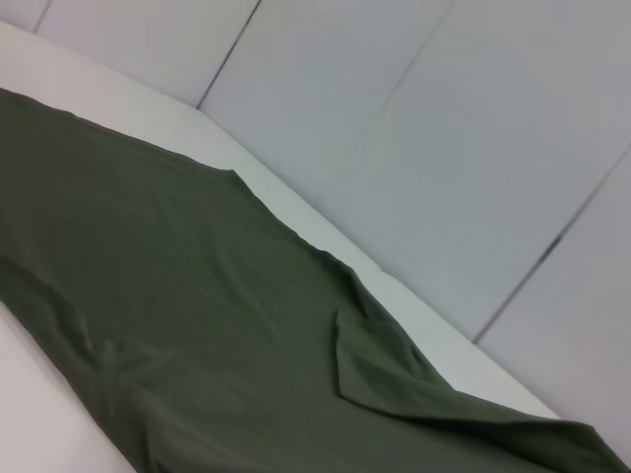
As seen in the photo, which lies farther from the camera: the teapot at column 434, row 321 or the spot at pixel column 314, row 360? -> Teapot not visible
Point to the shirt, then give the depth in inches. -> column 196, row 335, 16.7 in
